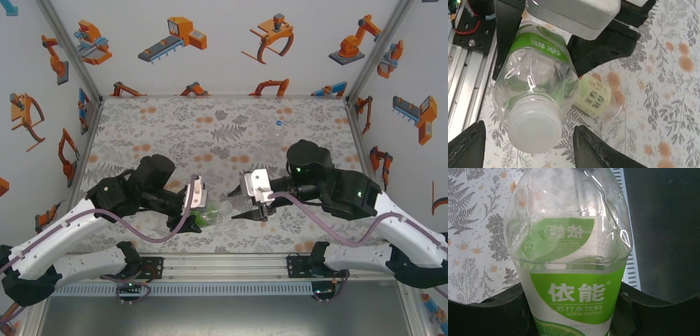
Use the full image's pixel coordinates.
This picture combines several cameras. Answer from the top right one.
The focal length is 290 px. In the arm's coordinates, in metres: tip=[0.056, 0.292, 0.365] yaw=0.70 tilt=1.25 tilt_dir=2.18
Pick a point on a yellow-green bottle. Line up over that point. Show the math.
Yellow-green bottle: pixel (597, 97)
Going straight down, the gripper lands at: (519, 140)
Offset right in the image ≈ 0.201 m
Offset up in the image ≈ 0.144 m
Image right, in the arm's axes = (cos(yaw), sin(yaw)) = (cos(0.70), sin(0.70)) = (0.765, 0.644)
Image up, in the arm's axes = (-sin(yaw), cos(yaw)) = (-0.644, 0.765)
Move = offset right × image right + offset up × image up = 0.201 × (0.765, 0.644) + 0.144 × (-0.644, 0.765) = (0.061, 0.240) m
New position = tip + move = (0.056, 0.292) + (0.061, 0.240) = (0.117, 0.532) m
Length of the move = √(0.061² + 0.240²) = 0.248 m
Lined up already (within 0.02 m)? 0.248 ≥ 0.02, so no
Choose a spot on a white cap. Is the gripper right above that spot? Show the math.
White cap: pixel (534, 126)
Going straight down, the gripper lands at: (519, 140)
Offset right in the image ≈ 0.008 m
Offset up in the image ≈ 0.006 m
Image right, in the arm's axes = (cos(yaw), sin(yaw)) = (cos(0.70), sin(0.70)) = (0.765, 0.644)
Image up, in the arm's axes = (-sin(yaw), cos(yaw)) = (-0.644, 0.765)
Move = offset right × image right + offset up × image up = 0.008 × (0.765, 0.644) + 0.006 × (-0.644, 0.765) = (0.002, 0.010) m
New position = tip + move = (0.056, 0.292) + (0.002, 0.010) = (0.058, 0.302) m
Length of the move = √(0.002² + 0.010²) = 0.010 m
Lined up (within 0.02 m)? 0.010 < 0.02, so yes
